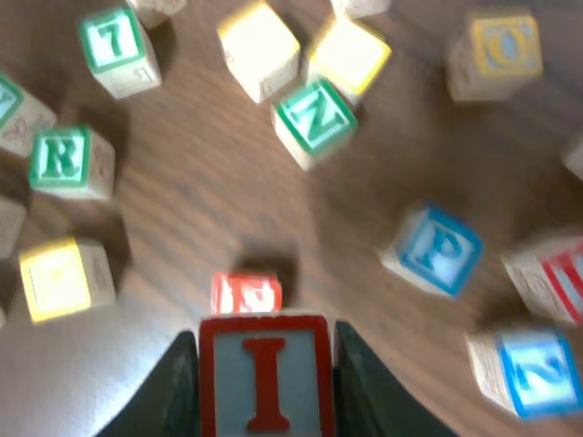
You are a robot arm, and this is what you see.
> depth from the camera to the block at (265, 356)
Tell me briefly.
3.3 inches or so.
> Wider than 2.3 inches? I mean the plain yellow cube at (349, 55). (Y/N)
N
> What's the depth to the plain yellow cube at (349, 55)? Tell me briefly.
Looks like 7.5 inches.
